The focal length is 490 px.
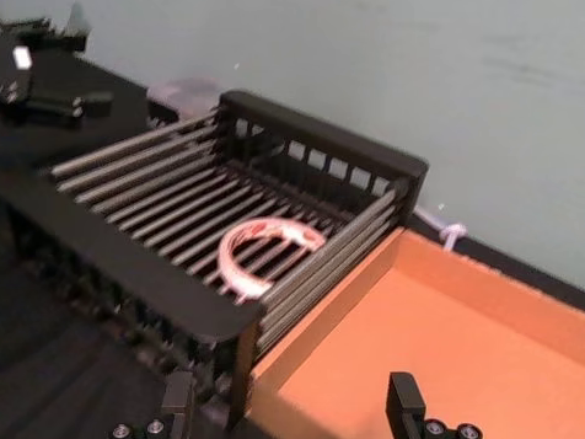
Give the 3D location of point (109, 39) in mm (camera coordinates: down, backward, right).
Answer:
(-271, -731, -276)

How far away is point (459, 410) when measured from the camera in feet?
0.997

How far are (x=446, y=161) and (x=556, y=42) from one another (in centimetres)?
13.4

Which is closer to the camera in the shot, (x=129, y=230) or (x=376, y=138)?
(x=129, y=230)

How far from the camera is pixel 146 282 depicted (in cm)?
24.2

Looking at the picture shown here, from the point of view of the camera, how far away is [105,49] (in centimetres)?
74.7

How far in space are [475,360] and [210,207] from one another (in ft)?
0.826

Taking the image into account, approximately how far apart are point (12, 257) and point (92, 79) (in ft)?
1.401

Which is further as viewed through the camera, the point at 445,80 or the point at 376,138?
the point at 376,138

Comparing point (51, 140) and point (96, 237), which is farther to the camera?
point (51, 140)

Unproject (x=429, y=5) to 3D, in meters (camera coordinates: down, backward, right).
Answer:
(-0.187, -0.435, 0.120)

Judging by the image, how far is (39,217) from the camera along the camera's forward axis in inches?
10.98

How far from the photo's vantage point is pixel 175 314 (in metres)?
0.226

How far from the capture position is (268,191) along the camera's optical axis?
47.7 cm

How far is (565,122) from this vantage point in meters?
0.404

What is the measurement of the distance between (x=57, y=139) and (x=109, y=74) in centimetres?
23.7

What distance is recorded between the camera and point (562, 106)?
1.319 feet

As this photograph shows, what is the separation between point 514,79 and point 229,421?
35.3 centimetres

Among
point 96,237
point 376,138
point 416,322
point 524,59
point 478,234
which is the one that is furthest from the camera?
point 376,138

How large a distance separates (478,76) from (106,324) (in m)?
0.366

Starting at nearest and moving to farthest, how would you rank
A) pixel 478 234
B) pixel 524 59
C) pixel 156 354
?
pixel 156 354, pixel 524 59, pixel 478 234

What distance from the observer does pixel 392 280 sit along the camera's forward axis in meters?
0.406

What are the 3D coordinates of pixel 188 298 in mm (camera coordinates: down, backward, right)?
(39, -236, -51)
